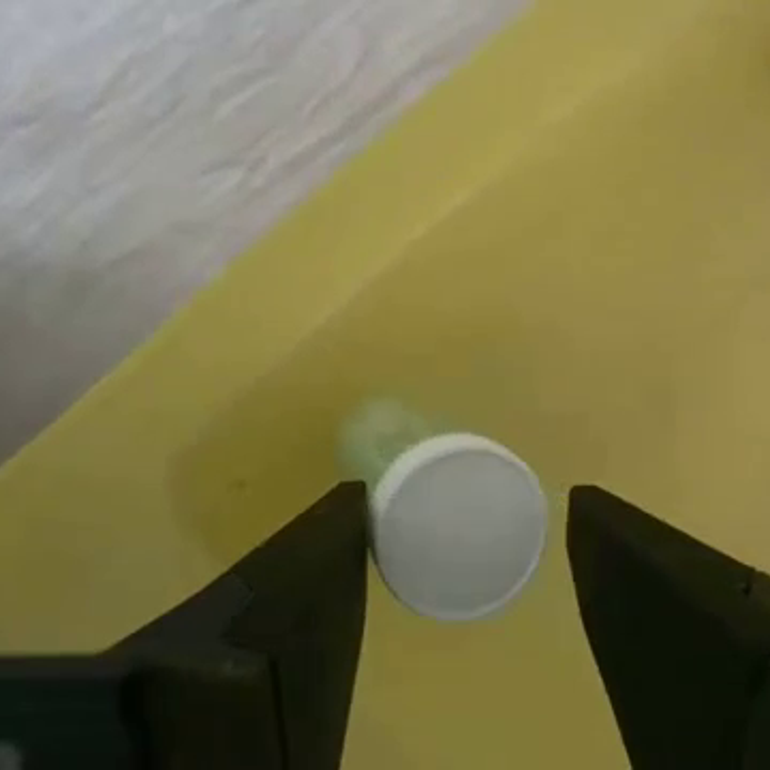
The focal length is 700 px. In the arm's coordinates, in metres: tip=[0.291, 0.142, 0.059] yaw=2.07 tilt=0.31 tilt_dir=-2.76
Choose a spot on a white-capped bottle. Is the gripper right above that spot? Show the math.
White-capped bottle: pixel (454, 525)
Where the gripper would land: (472, 513)
Offset right in the image ≈ -0.004 m
Offset up in the image ≈ 0.001 m
Image right, in the arm's axes = (cos(yaw), sin(yaw)) = (cos(2.07), sin(2.07)) = (-0.479, 0.878)
Image up, in the arm's axes = (-sin(yaw), cos(yaw)) = (-0.878, -0.479)
Move = offset right × image right + offset up × image up = -0.004 × (-0.479, 0.878) + 0.001 × (-0.878, -0.479) = (0.001, -0.004) m
Goal = tip + move = (0.291, 0.142) + (0.001, -0.004) = (0.292, 0.138) m
Length of the move = √(0.001² + (-0.004)²) = 0.004 m
Lined up (within 0.02 m)? 0.004 < 0.02, so yes
